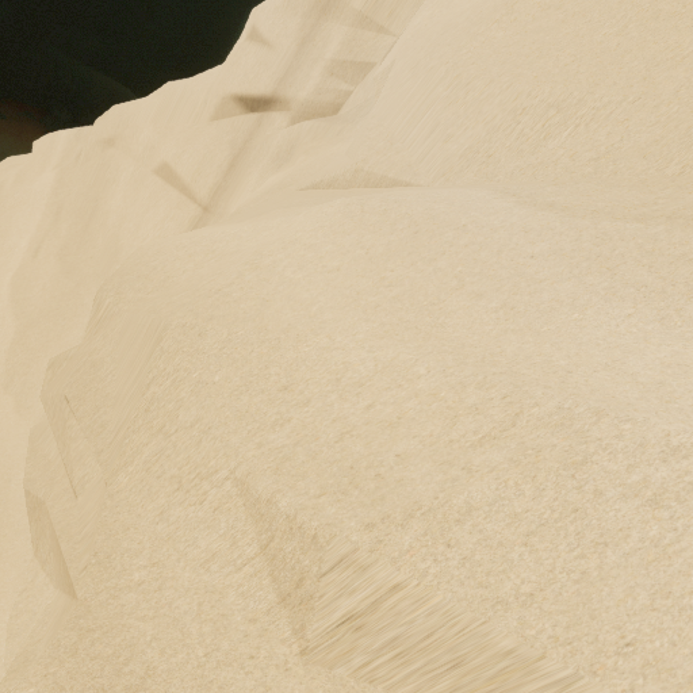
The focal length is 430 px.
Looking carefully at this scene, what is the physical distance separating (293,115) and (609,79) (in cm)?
448

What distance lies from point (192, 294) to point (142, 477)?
88cm

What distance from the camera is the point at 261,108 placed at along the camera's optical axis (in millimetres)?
6379

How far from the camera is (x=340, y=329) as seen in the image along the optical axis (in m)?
1.61

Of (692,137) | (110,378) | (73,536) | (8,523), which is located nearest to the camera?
(692,137)

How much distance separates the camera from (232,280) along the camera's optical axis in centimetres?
205

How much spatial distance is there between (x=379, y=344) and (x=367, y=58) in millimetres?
4986

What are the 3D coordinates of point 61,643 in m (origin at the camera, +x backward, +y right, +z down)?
(-1.49, -0.98, 1.02)

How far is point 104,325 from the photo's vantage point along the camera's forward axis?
3.00 meters

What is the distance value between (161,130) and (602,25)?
702cm

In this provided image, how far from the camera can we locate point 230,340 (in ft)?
5.81

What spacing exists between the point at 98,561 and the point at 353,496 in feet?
4.00

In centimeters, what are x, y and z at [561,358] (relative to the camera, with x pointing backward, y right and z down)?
(-121, 61, 3)

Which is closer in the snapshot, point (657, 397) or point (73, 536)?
point (657, 397)

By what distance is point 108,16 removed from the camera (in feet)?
90.6

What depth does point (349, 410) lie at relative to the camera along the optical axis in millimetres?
1366

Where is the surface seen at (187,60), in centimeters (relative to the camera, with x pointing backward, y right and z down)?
(-3073, -1092, -1971)

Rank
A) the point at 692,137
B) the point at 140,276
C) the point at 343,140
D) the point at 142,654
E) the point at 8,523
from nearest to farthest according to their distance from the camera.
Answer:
1. the point at 142,654
2. the point at 692,137
3. the point at 140,276
4. the point at 343,140
5. the point at 8,523

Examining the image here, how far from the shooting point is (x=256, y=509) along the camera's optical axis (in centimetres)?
137

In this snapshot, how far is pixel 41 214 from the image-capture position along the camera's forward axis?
29.2 feet

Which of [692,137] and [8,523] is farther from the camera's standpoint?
[8,523]

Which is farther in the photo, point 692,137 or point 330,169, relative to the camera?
point 330,169

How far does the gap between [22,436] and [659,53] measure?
8.70 meters
